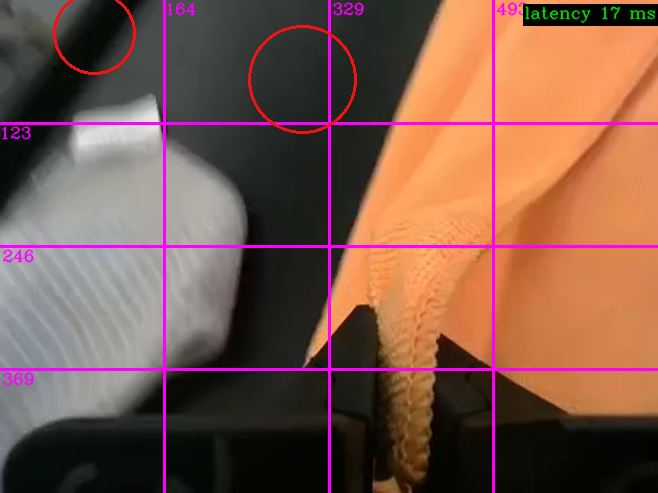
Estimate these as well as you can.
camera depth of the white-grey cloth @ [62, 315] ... 20 centimetres
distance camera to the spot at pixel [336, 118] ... 22 centimetres
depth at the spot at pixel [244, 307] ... 19 centimetres
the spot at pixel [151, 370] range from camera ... 17 centimetres
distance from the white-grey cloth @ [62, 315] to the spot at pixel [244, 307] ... 9 centimetres
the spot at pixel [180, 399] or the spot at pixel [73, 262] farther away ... the spot at pixel [73, 262]
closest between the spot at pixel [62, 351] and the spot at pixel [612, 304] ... the spot at pixel [612, 304]
